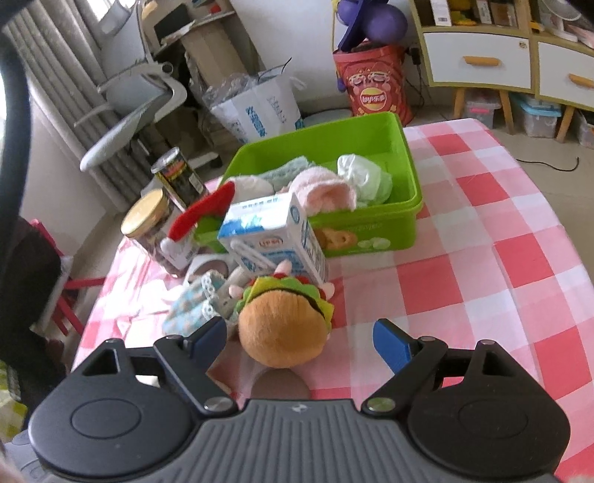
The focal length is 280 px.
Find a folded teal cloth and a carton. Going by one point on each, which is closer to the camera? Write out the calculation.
Folded teal cloth: at (290, 167), depth ≈ 34.7 cm
Carton: at (275, 238), depth ≈ 20.8 cm
Comparison: 20.8 < 34.7
Closer: carton
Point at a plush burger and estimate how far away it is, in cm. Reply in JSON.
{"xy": [284, 331], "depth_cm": 18.7}
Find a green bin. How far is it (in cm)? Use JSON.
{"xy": [371, 238], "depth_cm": 26.0}
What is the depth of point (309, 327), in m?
0.192
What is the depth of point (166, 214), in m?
0.324
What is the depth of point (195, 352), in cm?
9.4
